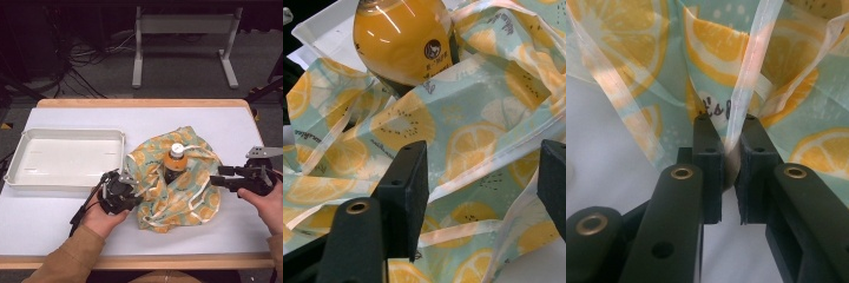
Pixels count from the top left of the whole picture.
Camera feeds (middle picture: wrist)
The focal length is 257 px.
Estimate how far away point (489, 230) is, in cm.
15.5
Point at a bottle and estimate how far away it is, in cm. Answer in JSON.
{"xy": [403, 41], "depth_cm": 13.7}
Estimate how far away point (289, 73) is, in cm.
25.4
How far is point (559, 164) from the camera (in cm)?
8.2
